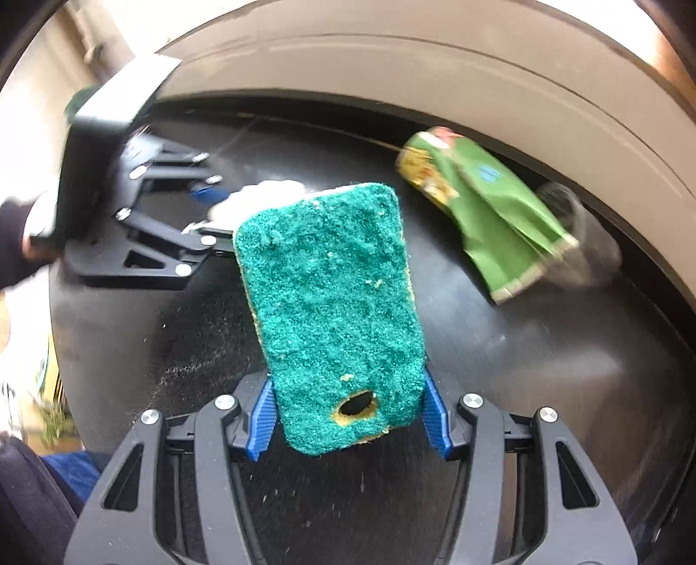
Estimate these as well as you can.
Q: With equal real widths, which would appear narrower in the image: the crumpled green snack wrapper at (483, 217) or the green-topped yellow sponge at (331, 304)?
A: the crumpled green snack wrapper
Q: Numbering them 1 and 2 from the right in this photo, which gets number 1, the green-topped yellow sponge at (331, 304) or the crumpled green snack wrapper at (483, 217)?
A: the crumpled green snack wrapper
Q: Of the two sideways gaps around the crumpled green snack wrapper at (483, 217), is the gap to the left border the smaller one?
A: no
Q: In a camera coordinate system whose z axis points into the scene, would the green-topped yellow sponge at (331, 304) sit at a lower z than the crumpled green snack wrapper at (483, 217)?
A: yes
